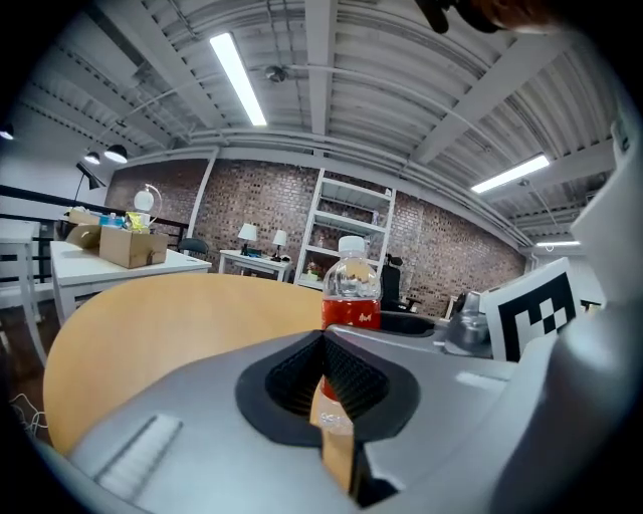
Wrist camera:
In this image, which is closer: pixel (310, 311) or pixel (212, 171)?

It's pixel (310, 311).

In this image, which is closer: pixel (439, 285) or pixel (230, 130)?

It's pixel (230, 130).

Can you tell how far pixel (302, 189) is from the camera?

Maybe 7.7 ft.

